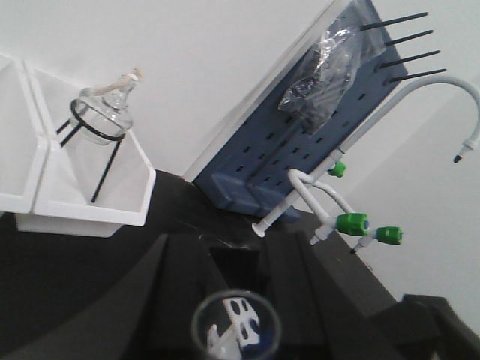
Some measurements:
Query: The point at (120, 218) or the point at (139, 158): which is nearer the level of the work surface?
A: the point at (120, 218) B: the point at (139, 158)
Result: A
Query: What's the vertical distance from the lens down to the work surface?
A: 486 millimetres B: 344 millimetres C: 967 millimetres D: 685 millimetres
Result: B
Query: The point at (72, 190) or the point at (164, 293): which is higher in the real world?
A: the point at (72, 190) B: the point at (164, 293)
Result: B
